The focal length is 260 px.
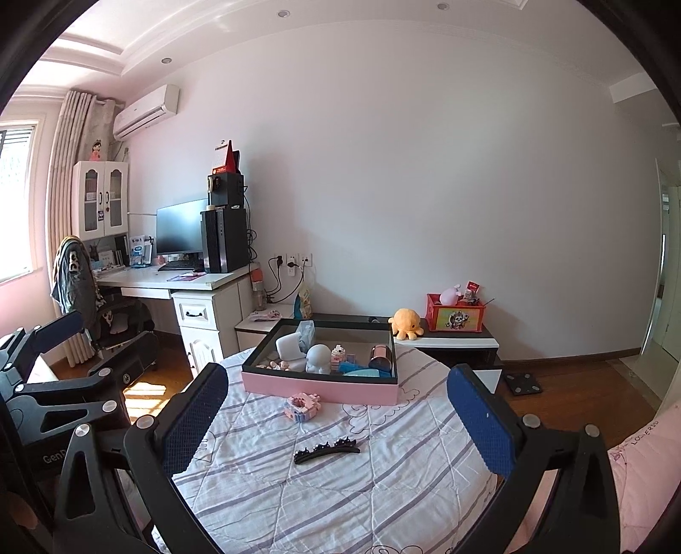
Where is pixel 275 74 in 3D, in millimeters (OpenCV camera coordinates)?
(-428, -1544, 1354)

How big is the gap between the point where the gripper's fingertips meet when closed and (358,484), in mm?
249

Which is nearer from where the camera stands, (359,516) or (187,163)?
(359,516)

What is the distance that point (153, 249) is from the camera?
6.071 ft

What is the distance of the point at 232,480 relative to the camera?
0.846ft

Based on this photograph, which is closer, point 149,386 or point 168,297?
point 168,297

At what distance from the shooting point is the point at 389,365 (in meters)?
0.498

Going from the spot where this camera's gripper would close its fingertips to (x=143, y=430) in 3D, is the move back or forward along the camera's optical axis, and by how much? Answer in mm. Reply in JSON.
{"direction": "back", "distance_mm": 71}

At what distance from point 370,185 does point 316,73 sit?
92.1cm

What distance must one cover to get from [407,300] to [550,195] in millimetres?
1294

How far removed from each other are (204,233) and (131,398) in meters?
1.226

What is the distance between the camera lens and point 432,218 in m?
1.465

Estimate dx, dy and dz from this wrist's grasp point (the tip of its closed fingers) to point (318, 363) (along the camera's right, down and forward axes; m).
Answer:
(-0.033, 0.097, 0.353)

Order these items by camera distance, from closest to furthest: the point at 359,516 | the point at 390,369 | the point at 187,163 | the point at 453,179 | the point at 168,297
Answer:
the point at 359,516 → the point at 390,369 → the point at 168,297 → the point at 453,179 → the point at 187,163

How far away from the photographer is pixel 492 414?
72mm

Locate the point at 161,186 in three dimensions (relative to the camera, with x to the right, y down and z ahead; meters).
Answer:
(-1.459, -0.885, 1.714)

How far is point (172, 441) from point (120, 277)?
211.0cm

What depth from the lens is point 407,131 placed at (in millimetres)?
1352

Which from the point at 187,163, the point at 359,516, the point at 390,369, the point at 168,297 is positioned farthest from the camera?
the point at 187,163

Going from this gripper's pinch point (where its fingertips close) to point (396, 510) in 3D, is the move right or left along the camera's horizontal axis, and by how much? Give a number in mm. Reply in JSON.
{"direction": "right", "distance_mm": 70}

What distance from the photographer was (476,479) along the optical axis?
0.243 metres

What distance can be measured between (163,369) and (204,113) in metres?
2.013

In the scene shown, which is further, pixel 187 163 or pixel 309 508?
pixel 187 163

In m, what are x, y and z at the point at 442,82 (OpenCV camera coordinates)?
(0.700, -1.379, 1.202)

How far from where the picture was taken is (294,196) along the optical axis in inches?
61.63

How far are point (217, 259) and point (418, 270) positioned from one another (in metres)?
1.196

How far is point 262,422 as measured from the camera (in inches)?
14.89
